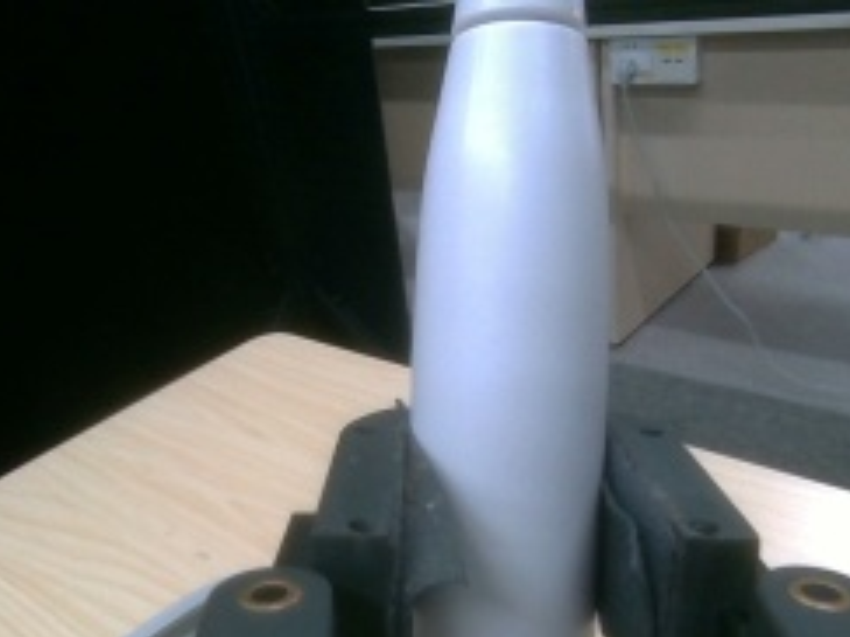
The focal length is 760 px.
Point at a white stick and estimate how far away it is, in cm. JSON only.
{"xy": [515, 236], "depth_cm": 8.7}
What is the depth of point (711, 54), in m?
1.31
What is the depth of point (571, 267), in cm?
8.8
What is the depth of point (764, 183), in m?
1.38
